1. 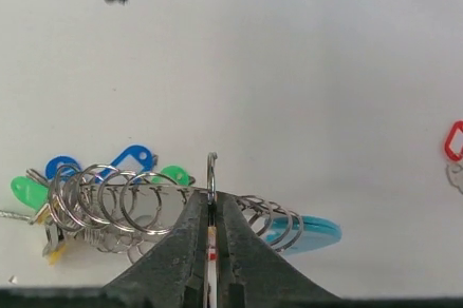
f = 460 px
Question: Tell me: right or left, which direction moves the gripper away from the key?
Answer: left

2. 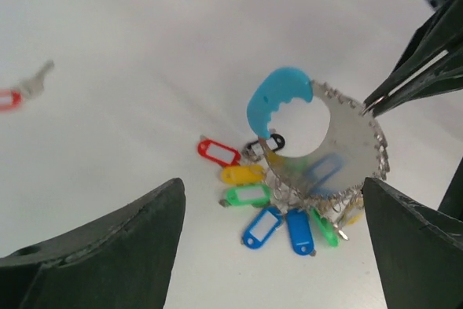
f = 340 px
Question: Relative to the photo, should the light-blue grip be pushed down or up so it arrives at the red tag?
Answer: down

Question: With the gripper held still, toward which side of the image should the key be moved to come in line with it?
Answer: right

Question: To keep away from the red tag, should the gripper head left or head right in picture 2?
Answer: right

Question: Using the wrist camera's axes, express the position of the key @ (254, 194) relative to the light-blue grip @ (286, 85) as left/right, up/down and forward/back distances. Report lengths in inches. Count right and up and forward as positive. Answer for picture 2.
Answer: (-1.2, -3.8, 3.4)

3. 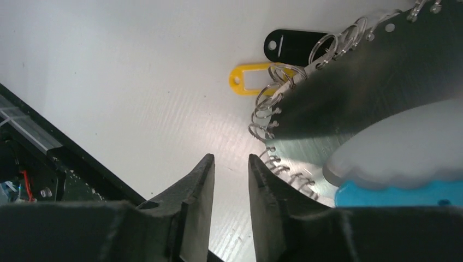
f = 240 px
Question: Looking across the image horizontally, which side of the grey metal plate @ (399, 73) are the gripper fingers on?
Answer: left

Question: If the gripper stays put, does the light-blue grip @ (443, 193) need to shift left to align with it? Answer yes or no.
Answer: Yes

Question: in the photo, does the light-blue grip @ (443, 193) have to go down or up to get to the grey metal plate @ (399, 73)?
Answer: up

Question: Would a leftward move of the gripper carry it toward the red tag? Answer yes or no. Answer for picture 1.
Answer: No

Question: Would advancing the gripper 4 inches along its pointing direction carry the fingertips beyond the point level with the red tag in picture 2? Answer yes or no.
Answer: No

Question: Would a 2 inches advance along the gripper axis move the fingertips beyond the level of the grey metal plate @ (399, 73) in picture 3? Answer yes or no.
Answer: Yes

